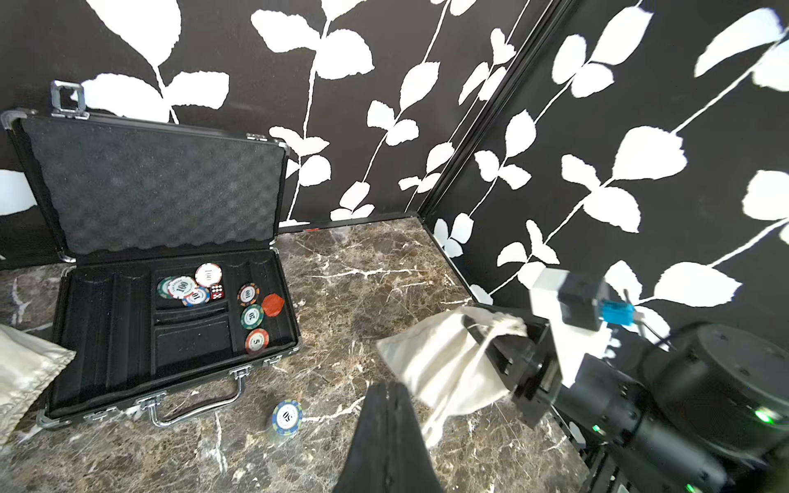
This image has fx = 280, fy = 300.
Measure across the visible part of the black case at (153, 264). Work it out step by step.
Real span ≈ 37.3 cm
Edge pixels: (144, 121), (164, 426)
Span in pixels = √((164 - 144)² + (426 - 121)²) = 306 px
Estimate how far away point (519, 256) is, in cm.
74.3
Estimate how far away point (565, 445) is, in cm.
60.6
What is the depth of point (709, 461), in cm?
19.5
